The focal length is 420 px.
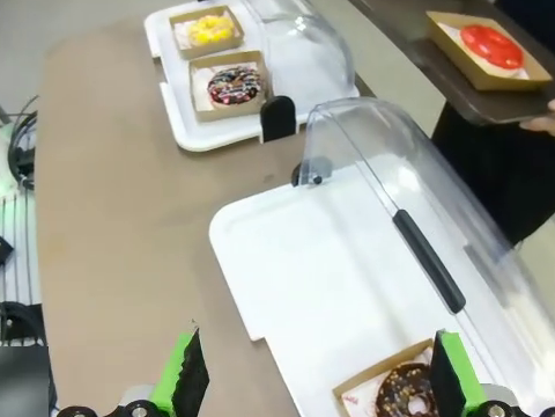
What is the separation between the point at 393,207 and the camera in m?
0.337

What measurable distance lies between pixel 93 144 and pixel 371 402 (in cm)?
57.2

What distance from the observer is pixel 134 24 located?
0.854 m

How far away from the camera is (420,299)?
486 mm

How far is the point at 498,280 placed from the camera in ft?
1.022

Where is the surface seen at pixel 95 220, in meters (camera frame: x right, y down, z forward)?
(-0.264, 0.015, 0.567)

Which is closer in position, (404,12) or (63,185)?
(404,12)

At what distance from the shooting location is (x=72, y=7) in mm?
2645

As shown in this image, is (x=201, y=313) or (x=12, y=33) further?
(x=12, y=33)

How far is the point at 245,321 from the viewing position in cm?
45.8

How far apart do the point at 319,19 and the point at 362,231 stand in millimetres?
303

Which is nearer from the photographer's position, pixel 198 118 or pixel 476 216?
pixel 476 216

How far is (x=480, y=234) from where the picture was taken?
13.70 inches

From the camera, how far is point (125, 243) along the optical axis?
1.788 ft

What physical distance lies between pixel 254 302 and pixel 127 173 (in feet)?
0.953

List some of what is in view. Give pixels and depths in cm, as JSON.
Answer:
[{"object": "chocolate donut", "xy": [407, 405], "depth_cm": 39.1}]

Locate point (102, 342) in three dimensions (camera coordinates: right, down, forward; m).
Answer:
(-0.219, 0.162, 0.469)

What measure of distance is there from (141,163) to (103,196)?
78mm
